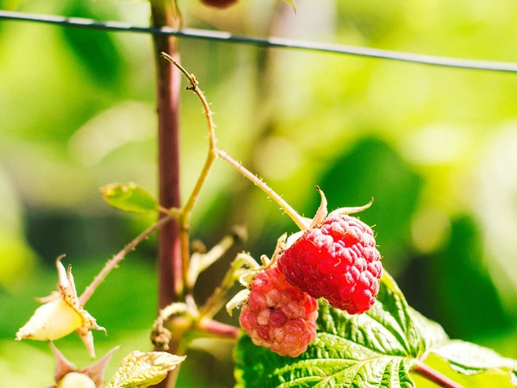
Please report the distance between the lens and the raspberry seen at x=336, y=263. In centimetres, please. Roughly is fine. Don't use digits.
Nineteen centimetres
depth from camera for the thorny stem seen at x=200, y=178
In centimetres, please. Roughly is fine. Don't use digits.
Twenty centimetres
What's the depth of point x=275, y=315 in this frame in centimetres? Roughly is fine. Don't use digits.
Twenty centimetres
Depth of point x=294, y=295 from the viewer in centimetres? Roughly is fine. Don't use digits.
Twenty centimetres
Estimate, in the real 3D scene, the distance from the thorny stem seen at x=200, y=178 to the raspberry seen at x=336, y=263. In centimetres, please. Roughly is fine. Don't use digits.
Three centimetres
